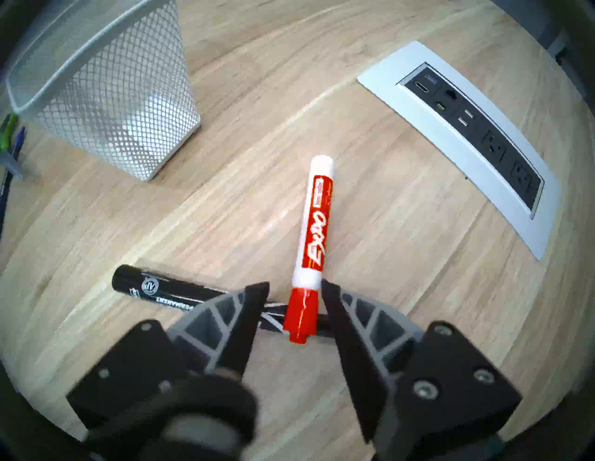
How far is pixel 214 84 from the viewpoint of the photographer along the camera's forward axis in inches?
7.52

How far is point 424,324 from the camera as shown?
14.9 centimetres

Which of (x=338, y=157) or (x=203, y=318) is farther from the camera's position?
(x=338, y=157)

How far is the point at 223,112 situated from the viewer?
0.183 meters

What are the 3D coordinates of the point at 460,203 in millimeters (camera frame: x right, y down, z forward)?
(137, -18, 173)

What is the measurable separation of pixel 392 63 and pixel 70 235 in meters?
0.336

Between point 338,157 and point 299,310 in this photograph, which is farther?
point 338,157

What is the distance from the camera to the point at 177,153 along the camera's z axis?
0.172m

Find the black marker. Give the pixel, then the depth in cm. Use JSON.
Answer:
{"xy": [167, 288], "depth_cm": 13.1}

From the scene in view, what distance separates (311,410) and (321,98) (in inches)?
9.47

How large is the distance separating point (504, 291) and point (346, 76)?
0.773 ft

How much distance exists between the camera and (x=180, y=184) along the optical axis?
0.544 ft

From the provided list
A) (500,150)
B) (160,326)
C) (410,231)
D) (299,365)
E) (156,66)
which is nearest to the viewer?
(160,326)

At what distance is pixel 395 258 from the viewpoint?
15.9 centimetres

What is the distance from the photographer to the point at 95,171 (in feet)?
0.543

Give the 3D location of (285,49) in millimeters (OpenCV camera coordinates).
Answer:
(-9, -174, 206)

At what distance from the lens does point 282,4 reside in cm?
22.9

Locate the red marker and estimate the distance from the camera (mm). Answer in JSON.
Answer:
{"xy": [314, 225], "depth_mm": 141}

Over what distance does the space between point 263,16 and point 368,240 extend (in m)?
0.269
